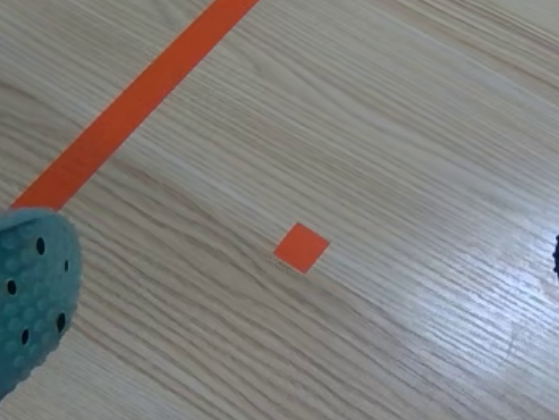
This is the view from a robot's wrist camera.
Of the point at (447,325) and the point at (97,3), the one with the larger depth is the point at (97,3).
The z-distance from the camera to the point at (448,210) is 12.2 inches.
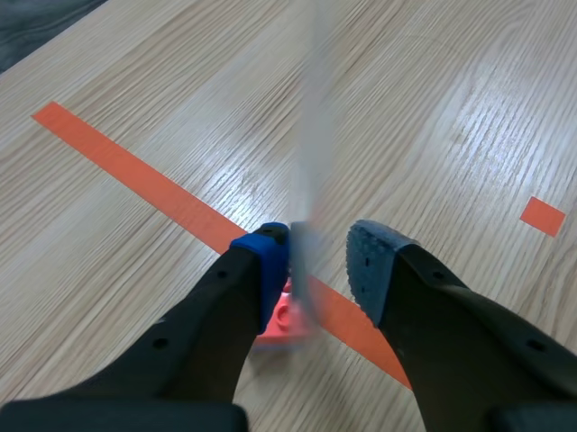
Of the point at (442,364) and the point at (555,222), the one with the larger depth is the point at (555,222).
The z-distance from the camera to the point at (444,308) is 3.6 inches.
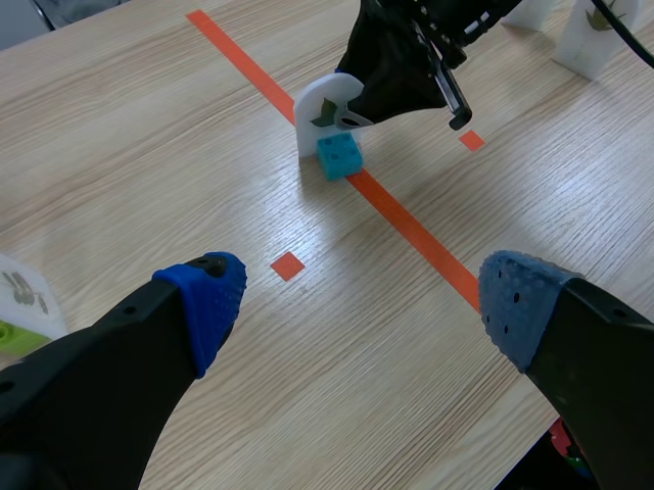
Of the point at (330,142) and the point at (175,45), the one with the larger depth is the point at (175,45).
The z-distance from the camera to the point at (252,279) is 12.3 inches.
